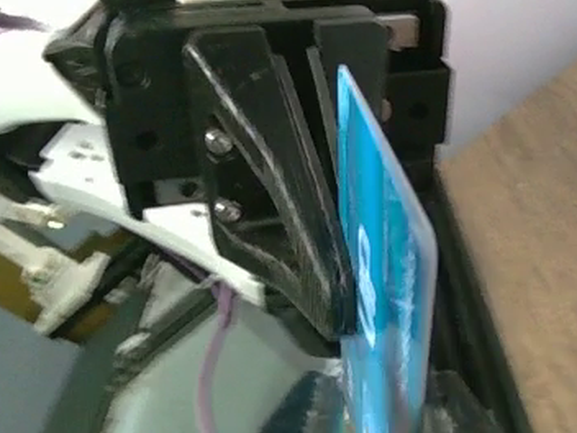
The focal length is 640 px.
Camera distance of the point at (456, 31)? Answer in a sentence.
The camera is 689 mm from the point at (456, 31).

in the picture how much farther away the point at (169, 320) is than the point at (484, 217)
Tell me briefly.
Something like 439 mm.

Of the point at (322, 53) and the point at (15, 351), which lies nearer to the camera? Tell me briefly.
The point at (322, 53), it seems.

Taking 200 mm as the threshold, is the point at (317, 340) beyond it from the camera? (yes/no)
Yes.

